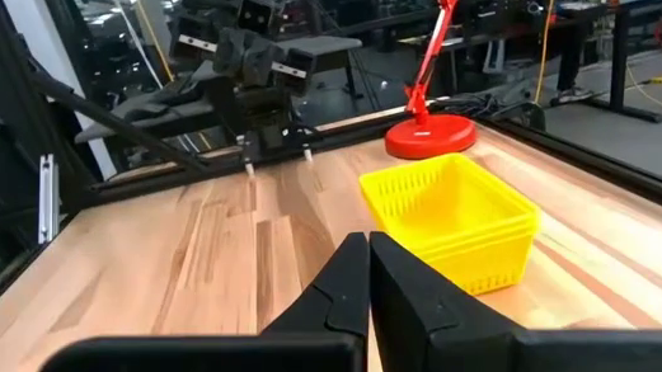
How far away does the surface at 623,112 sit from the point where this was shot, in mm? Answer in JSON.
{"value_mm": 2906}
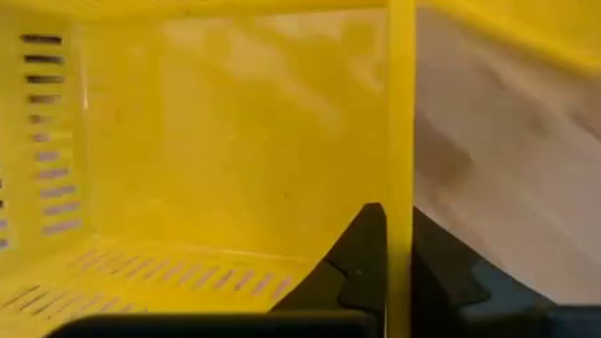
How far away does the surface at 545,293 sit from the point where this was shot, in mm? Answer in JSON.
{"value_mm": 201}
